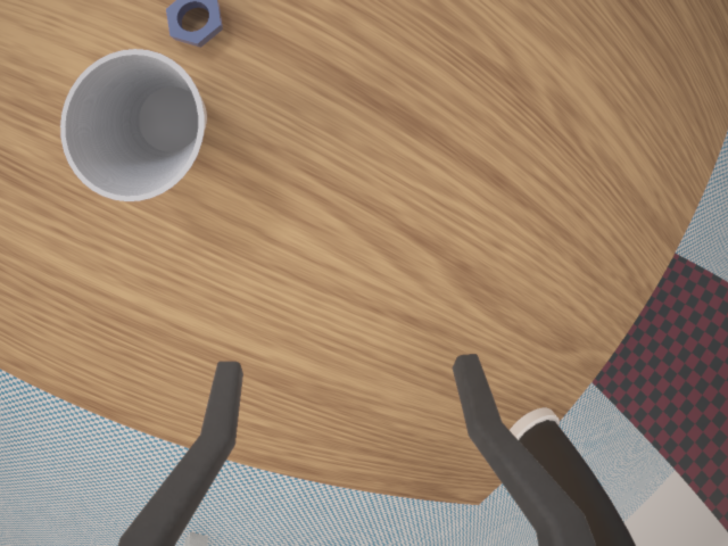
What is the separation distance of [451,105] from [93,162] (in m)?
0.283

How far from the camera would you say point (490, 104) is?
33.5cm

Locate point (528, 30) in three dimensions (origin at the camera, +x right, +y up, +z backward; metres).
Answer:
(0.162, 0.227, -0.314)

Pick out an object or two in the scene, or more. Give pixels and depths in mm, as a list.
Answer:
- cup (132, 125): 252 mm
- nut (197, 36): 238 mm

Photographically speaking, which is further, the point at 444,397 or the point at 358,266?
the point at 444,397

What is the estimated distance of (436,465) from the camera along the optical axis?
1.710ft

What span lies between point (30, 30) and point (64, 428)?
1368 millimetres

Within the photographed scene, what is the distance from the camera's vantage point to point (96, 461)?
3.731ft

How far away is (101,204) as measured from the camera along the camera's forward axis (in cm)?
28.3

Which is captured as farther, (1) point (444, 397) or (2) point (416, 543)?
(2) point (416, 543)

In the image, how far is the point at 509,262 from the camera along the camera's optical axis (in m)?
0.408

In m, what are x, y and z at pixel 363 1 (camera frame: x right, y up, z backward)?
(0.005, 0.218, -0.274)

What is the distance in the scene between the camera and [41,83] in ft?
0.745

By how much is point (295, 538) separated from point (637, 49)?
2.016 metres

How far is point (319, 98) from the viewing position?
29.9cm

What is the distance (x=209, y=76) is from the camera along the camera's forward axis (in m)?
0.269

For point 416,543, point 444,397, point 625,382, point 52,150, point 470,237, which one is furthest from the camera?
point 416,543

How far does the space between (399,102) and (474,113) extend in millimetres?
73
